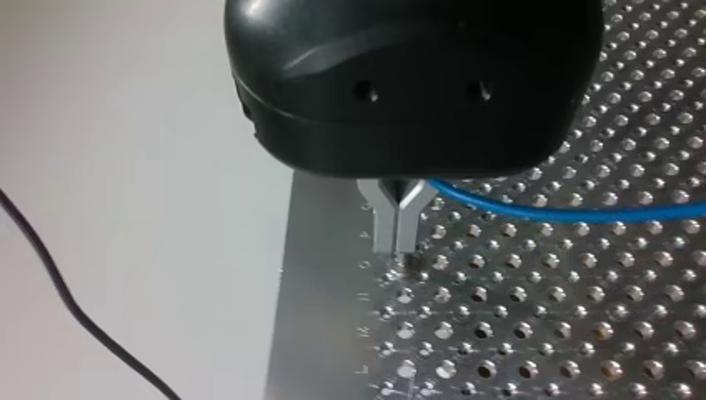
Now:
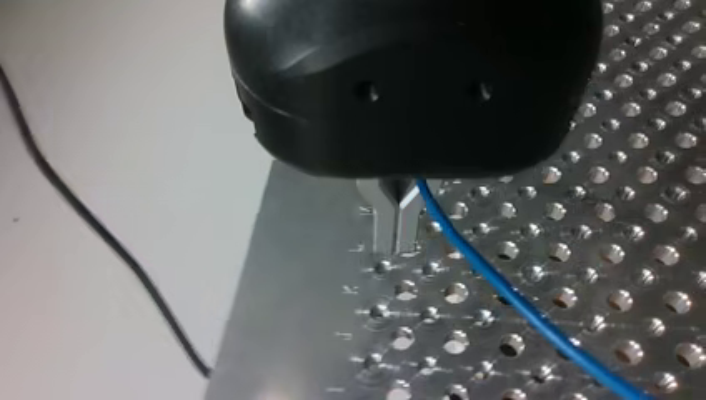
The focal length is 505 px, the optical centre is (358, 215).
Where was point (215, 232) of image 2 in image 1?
[237, 356]
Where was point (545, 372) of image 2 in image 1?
out of view
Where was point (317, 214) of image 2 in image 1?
[326, 337]
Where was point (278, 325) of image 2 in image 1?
out of view
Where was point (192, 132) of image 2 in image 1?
[202, 251]
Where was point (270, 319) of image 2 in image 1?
out of view
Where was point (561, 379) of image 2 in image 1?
out of view
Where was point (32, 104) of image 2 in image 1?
[42, 220]
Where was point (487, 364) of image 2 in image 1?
out of view
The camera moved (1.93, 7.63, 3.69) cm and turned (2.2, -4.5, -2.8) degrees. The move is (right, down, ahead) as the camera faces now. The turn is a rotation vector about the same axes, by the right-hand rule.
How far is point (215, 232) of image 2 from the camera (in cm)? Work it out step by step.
Match in image 1: (237, 356)
Lens distortion: small
Without the rotation = (237, 356) rotated by (-2.2, 4.5, 2.8) degrees = (270, 370)
Parallax in y = 370 − 232 = 138 px
Pixels from centre = 370 − 215 = 155 px
Depth = (focal length × move down − pixels from centre × move ahead) / parallax = (505 × 7.63 − 155 × 3.69) / 138 = (3853.15 − 571.95) / 138 = 3281.2 / 138 = 23.8 cm
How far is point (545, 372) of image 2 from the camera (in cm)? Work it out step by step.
Match in image 1: out of view, so can't triangulate
Depth by eye ≈ 18.0 cm
